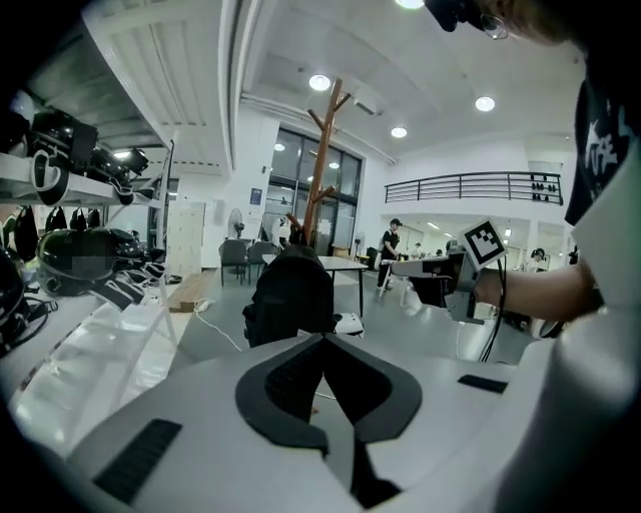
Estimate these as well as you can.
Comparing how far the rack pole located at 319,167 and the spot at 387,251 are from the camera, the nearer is the rack pole located at 319,167.
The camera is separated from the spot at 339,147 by 5.10 m.
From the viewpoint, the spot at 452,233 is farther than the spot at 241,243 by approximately 3.15 m.
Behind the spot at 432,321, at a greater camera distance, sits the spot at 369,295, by 0.96 m.
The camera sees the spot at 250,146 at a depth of 3.65 m.
